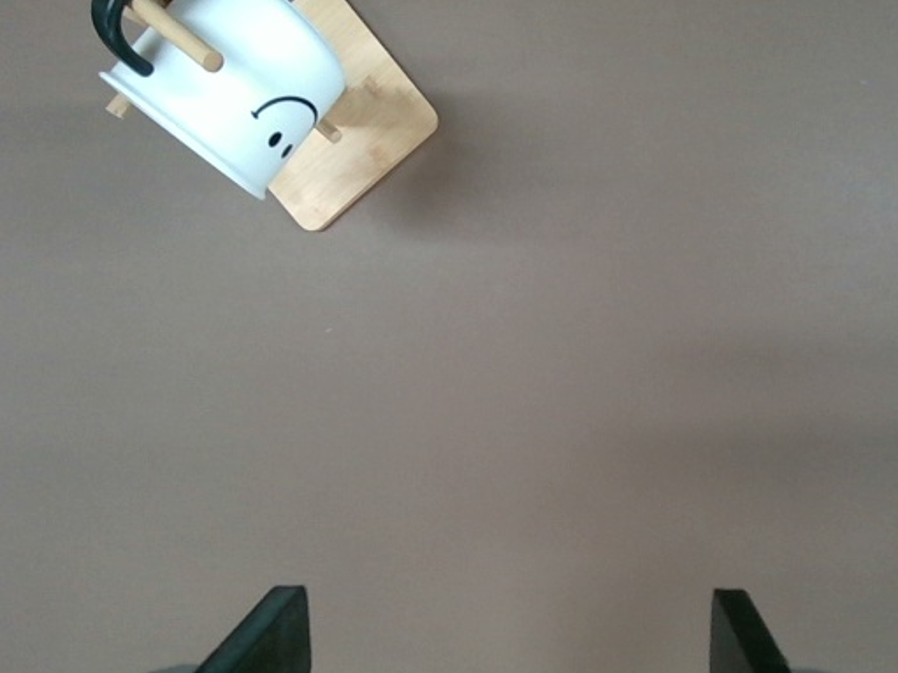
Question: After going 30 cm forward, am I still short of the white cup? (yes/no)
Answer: No.

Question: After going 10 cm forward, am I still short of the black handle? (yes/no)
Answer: Yes.

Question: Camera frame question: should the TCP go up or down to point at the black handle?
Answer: Up.

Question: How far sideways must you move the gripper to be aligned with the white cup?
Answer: 14.5 cm left.

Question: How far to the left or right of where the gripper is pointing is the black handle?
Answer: 18.8 cm left.

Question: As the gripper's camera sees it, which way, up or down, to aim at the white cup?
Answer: Up.

